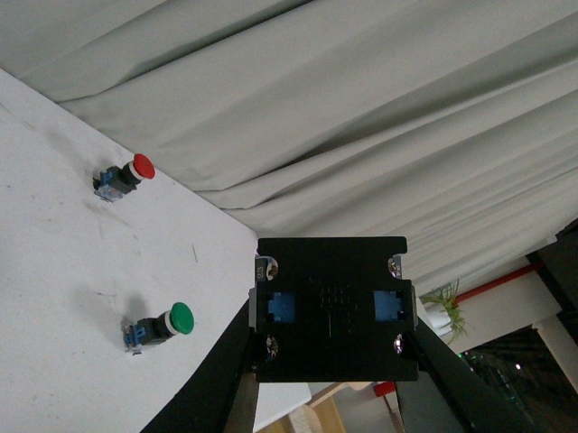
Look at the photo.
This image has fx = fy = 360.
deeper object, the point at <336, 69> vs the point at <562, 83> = point at <562, 83>
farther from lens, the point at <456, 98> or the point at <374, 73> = point at <456, 98>
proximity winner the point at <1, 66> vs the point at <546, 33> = point at <1, 66>
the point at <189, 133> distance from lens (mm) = 592
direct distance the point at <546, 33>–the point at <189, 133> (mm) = 634
